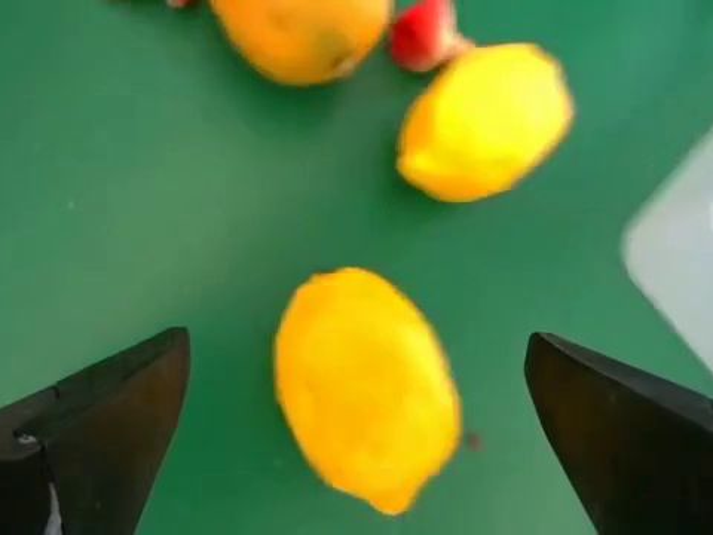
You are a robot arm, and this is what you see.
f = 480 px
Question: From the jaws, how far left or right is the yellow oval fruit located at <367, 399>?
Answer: Right by 0.7cm.

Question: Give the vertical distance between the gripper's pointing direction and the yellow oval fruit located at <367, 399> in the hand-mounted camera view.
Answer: Down by 1.9cm.

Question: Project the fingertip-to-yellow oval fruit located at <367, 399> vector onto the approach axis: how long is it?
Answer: 1.1cm.

